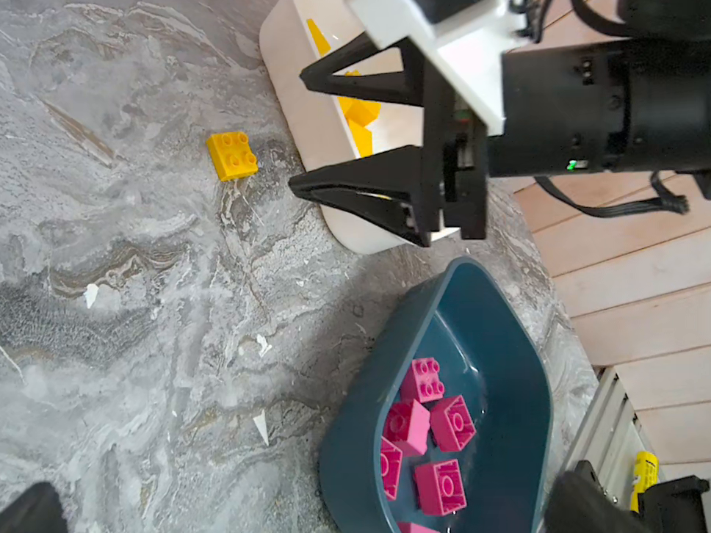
Measured from the fingertips, the white container located at (320,133) is 12.8 in away.
To line up with the pink brick located at (452,426), the gripper must shift right.
Projected onto the approach axis, the distance from the fingertips to the pink brick located at (452,426) comes to 8.9 in.
